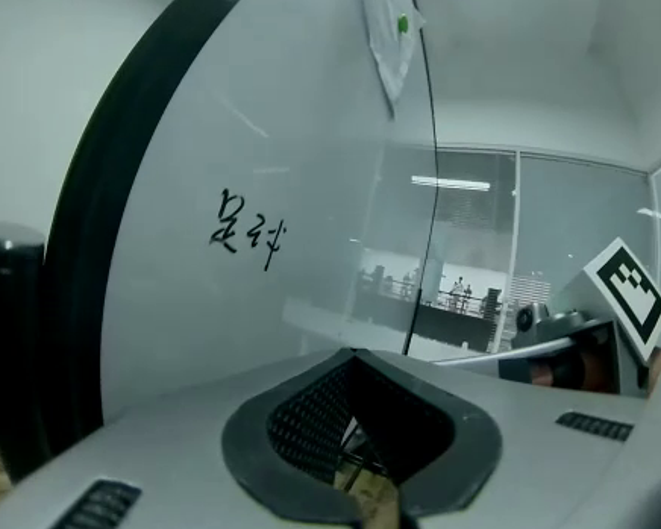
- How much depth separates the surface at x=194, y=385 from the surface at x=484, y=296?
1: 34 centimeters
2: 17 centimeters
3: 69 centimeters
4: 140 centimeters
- 4: 140 centimeters
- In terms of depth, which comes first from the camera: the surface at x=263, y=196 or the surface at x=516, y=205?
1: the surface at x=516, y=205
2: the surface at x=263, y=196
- 2: the surface at x=263, y=196
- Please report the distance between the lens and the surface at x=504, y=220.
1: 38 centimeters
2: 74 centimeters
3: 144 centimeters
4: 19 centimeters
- 3: 144 centimeters
